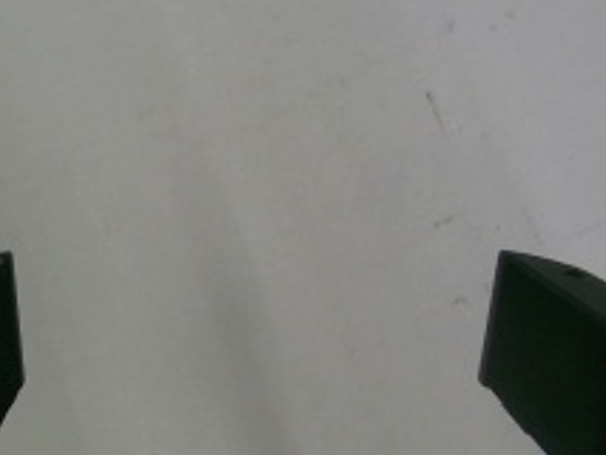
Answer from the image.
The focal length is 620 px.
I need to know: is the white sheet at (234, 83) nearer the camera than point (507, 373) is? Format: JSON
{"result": false}

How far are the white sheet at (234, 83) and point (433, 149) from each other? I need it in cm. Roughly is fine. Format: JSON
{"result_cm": 7}

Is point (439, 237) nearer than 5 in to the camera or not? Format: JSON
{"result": false}

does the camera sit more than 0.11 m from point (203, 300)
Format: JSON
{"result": true}

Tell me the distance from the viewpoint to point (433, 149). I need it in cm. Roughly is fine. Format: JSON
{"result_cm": 23}

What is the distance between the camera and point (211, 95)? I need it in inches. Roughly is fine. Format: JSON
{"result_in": 9}

